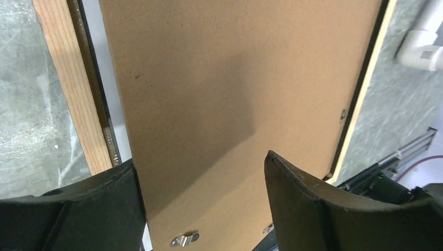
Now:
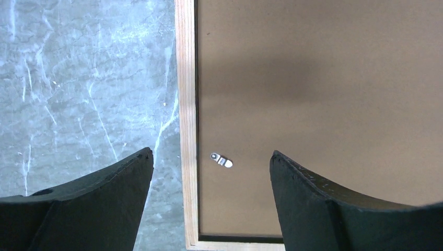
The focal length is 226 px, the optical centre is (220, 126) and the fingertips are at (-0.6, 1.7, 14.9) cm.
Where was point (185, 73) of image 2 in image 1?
[81, 107]
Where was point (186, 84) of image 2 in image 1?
[85, 118]
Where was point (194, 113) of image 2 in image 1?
[107, 155]
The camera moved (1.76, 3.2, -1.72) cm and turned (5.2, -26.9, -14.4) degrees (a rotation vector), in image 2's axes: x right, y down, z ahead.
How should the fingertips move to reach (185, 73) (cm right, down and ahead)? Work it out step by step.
Match in image 1: (81, 107)
Lens distortion: small
With the camera's turn undone = (81, 107) rotated by (-5.2, 26.9, 14.4) degrees = (206, 112)
Shift in y = 112 - 73 = 39 px
Pixels from centre = 112 - 126 = -14 px
Depth = (focal length × move down - pixels from centre × move ahead) / shift = (226 × 3.2 - (-14) × (-1.72)) / 39 = (723.2 - 24.08) / 39 = 699.12 / 39 = 17.9 cm
Right of the camera = (x - centre x) × depth / focal length = (185 - 220) × 17.9 / 226 = -2.8 cm
Down from the camera = (y - centre y) × depth / focal length = (73 - 126) × 17.9 / 226 = -4.2 cm
Offset = (right, down, depth) - fingertips = (-2.8, -4.2, 17.9) - (-0.6, 1.7, 14.9) = (-2.2, -5.9, 3.0) cm
Between the fingers? no
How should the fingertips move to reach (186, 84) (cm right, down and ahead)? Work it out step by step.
Match in image 1: (85, 118)
Lens distortion: small
With the camera's turn undone = (85, 118) rotated by (-5.2, 26.9, 14.4) degrees = (206, 122)
Shift in y = 122 - 84 = 38 px
Pixels from centre = 122 - 126 = -4 px
Depth = (focal length × move down - pixels from centre × move ahead) / shift = (226 × 3.2 - (-4) × (-1.72)) / 38 = (723.2 - 6.88) / 38 = 716.32 / 38 = 18.9 cm
Right of the camera = (x - centre x) × depth / focal length = (186 - 220) × 18.9 / 226 = -2.8 cm
Down from the camera = (y - centre y) × depth / focal length = (84 - 126) × 18.9 / 226 = -3.5 cm
Offset = (right, down, depth) - fingertips = (-2.8, -3.5, 18.9) - (-0.6, 1.7, 14.9) = (-2.2, -5.2, 4.0) cm
Between the fingers? no
